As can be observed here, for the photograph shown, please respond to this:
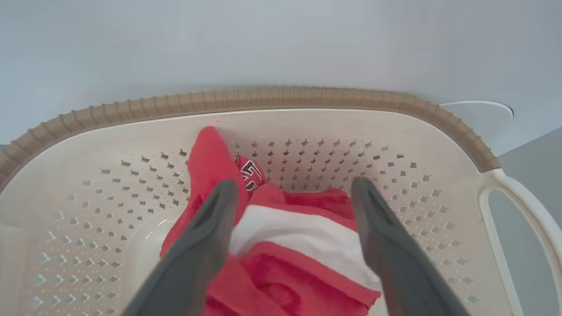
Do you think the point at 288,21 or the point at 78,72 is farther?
the point at 78,72

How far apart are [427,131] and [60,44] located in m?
0.21

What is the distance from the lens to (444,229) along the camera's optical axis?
0.592ft

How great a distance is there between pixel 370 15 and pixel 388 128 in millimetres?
81

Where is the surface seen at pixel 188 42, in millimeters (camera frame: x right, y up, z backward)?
(-47, 58, -144)

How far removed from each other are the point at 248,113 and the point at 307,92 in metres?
0.04

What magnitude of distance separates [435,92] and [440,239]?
0.10 metres

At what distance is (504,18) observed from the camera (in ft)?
0.41

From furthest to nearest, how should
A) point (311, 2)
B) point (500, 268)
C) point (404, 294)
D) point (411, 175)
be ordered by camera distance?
point (411, 175) > point (500, 268) > point (311, 2) > point (404, 294)

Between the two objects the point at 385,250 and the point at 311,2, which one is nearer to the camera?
the point at 385,250

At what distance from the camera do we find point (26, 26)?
0.13 metres

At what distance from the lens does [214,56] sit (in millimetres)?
156

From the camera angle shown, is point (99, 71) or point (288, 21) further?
point (99, 71)

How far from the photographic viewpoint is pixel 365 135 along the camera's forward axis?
0.20m

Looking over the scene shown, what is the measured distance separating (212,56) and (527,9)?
15.2cm

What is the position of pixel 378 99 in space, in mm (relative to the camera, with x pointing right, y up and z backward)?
(62, 37, -183)

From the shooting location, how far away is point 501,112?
0.721ft

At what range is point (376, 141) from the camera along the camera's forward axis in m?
0.20

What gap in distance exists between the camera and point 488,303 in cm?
15.2

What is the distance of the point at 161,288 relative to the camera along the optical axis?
0.06m

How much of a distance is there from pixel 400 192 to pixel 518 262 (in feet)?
0.72

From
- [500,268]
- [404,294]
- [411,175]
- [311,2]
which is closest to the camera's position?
[404,294]

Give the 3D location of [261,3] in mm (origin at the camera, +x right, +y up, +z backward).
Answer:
(-9, 66, -120)
